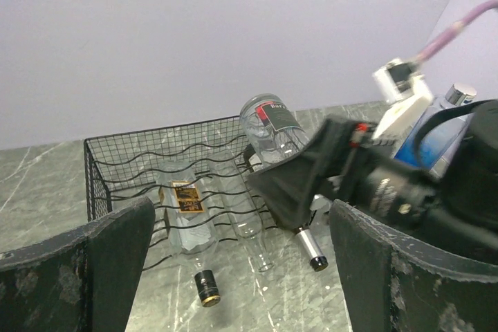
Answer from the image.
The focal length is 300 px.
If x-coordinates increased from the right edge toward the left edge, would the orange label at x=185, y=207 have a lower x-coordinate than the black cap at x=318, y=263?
no
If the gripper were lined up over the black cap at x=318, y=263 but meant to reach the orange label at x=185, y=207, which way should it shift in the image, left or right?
left
